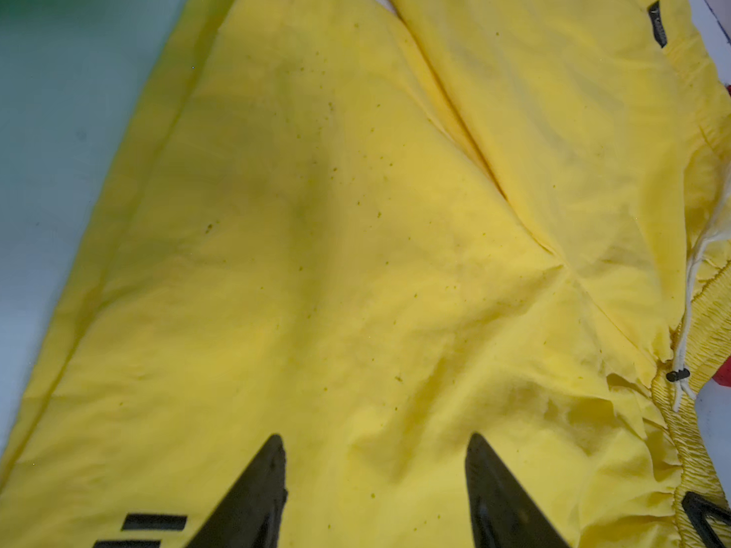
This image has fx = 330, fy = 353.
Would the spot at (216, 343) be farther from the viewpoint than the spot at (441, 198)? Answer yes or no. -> no
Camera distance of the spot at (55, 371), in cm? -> roughly 13.4 cm
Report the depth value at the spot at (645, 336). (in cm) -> roughly 31.3 cm
